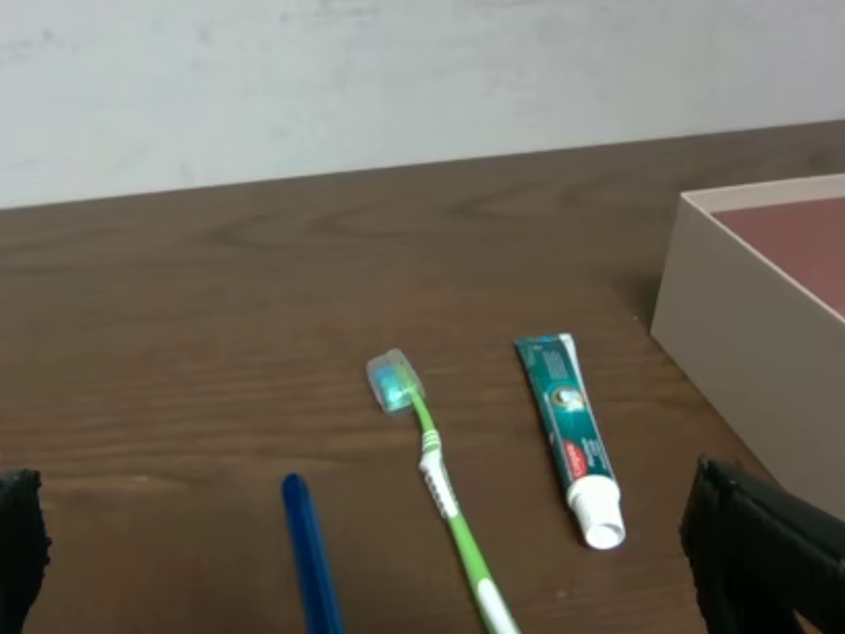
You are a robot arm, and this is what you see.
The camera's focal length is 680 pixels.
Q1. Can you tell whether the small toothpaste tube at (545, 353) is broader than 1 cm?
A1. yes

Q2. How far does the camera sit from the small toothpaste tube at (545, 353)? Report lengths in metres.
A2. 0.366

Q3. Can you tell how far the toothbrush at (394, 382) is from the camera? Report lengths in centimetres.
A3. 36.1

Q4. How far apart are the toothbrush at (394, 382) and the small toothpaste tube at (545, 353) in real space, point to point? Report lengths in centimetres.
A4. 8.4

